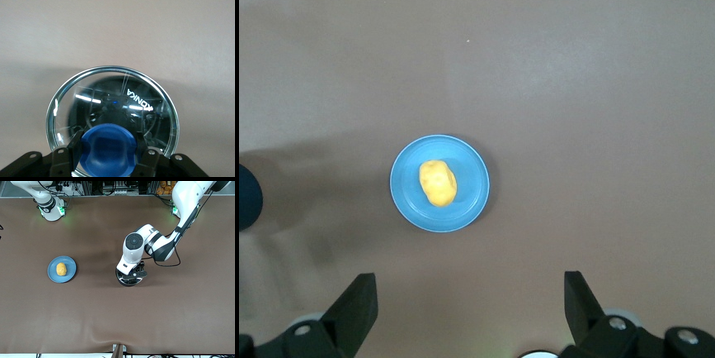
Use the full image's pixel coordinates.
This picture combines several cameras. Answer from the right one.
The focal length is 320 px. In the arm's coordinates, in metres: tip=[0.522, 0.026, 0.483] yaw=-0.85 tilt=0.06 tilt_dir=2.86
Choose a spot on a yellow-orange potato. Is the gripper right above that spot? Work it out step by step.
Yellow-orange potato: at (439, 184)
Where the gripper would land: (495, 155)
Offset right in the image ≈ -0.103 m
Offset up in the image ≈ -0.044 m
Image right, in the arm's axes = (cos(yaw), sin(yaw)) = (cos(-0.85), sin(-0.85)) = (0.660, -0.751)
Image up, in the arm's axes = (-sin(yaw), cos(yaw)) = (0.751, 0.660)
Move = offset right × image right + offset up × image up = -0.103 × (0.660, -0.751) + (-0.044) × (0.751, 0.660) = (-0.101, 0.048) m
New position = tip + move = (0.522, 0.026) + (-0.101, 0.048) = (0.421, 0.074) m
Length of the move = √((-0.101)² + 0.048²) = 0.112 m
Lined up (within 0.02 m)? 0.112 ≥ 0.02, so no
